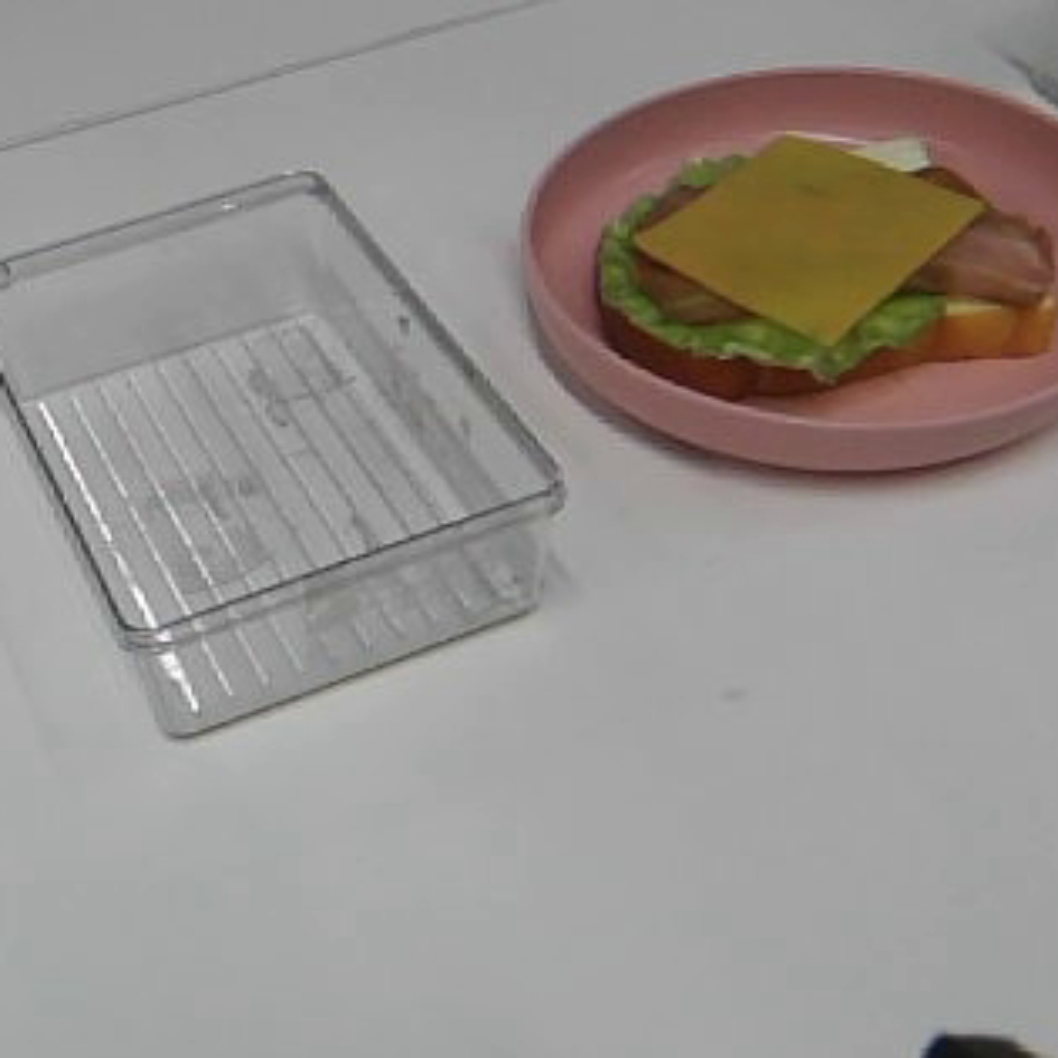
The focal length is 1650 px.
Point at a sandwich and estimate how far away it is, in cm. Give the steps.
Location: (794, 267)
Opposite edges: (601, 299), (1037, 223)
Span in the image = √((1037 - 601)² + (299 - 223)²) = 443 px
True span ≈ 15.0 cm
Distance = focal length × true span / span in the image = 1650 × 15.0 / 443 = 55.9 cm
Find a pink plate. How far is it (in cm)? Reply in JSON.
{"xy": [935, 414], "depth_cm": 53.8}
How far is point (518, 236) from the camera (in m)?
0.58
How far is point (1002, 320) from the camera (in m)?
0.55
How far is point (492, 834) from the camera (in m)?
0.45
